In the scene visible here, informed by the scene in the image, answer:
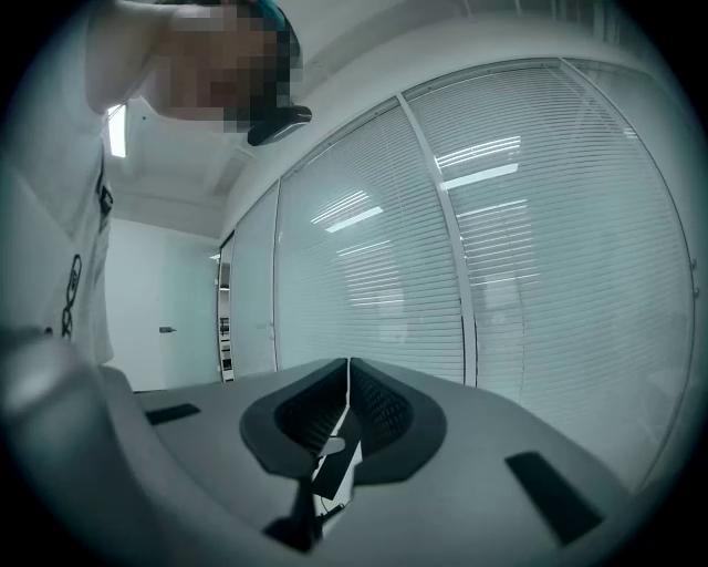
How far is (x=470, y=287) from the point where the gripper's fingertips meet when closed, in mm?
473

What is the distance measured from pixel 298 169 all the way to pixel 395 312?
1241mm

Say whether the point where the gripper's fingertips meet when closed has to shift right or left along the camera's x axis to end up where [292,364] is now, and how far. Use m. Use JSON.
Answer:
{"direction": "left", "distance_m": 0.375}

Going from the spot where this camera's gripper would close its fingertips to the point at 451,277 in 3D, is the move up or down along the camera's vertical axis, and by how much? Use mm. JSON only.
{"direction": "up", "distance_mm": 63}

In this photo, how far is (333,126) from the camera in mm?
905

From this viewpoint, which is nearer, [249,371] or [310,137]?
[310,137]

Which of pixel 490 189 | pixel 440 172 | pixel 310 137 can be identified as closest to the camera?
pixel 490 189

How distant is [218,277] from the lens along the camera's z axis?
2322mm

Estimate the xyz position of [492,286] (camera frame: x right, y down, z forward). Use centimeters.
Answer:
(40.8, 1.8, 41.2)

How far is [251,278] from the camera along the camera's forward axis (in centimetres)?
134.1

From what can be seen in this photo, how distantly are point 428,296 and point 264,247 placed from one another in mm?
1242

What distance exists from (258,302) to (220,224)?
2.281 meters

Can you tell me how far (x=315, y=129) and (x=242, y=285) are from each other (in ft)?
5.041

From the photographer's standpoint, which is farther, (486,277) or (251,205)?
(251,205)

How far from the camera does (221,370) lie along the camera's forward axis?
2113 mm

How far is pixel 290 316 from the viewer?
970mm

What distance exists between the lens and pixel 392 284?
62.0 centimetres

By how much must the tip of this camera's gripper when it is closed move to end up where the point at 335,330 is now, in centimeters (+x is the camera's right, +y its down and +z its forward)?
(-8.2, 18.1, 65.0)

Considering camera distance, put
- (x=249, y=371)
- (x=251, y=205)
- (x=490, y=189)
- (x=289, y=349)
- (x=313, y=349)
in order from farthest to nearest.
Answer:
(x=251, y=205) → (x=249, y=371) → (x=289, y=349) → (x=313, y=349) → (x=490, y=189)

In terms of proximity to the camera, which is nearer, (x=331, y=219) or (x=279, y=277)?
(x=331, y=219)

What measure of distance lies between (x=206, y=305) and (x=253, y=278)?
178.6 cm

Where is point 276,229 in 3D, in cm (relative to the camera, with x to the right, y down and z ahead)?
(-59.0, -37.9, 115.7)

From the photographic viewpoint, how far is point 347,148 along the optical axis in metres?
0.835

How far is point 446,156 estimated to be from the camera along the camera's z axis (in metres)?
0.507

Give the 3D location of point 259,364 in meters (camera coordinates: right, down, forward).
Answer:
(-0.791, 0.702, 1.191)

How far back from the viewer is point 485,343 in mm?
406

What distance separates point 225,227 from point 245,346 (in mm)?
1954
